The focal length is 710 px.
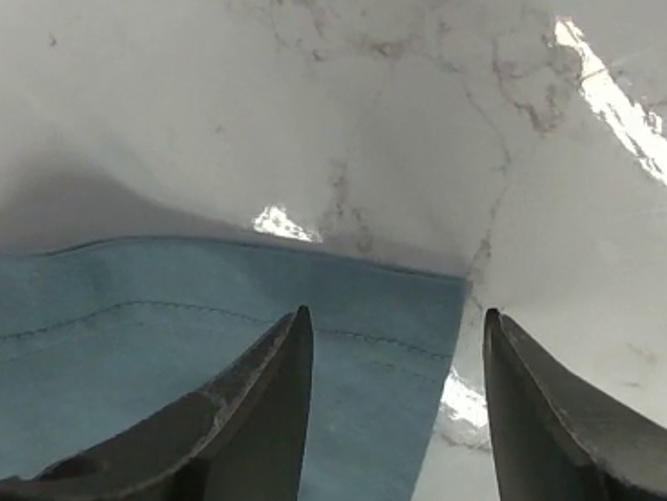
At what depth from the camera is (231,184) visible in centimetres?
15.7

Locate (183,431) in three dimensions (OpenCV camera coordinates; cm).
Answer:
(-1.8, 2.2, 9.0)

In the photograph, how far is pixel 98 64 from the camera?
0.500 feet

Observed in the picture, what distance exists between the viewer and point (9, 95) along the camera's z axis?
0.159m

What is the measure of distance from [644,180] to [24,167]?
135mm

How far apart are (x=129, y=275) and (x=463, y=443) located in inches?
3.45

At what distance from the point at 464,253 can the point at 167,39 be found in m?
0.076

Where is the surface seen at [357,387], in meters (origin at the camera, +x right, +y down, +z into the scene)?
(0.006, 0.032, 0.166)

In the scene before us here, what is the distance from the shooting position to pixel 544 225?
0.147 meters

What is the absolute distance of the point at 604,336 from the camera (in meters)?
0.153

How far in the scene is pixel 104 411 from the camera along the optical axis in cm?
17.9

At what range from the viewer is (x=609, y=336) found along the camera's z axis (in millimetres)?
153

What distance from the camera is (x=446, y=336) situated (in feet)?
0.519

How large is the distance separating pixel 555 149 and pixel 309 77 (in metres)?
0.053

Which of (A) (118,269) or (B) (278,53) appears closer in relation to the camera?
(B) (278,53)

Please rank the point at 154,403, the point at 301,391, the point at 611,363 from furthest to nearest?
the point at 154,403, the point at 611,363, the point at 301,391

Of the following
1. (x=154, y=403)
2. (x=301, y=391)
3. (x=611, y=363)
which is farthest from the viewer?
(x=154, y=403)

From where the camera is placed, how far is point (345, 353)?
0.164 metres

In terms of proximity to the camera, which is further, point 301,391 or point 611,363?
point 611,363

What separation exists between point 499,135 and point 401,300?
0.042m

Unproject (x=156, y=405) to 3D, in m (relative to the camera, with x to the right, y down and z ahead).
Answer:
(-0.042, 0.037, 0.177)

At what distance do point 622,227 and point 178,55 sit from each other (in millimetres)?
99

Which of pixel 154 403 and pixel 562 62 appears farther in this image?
pixel 154 403
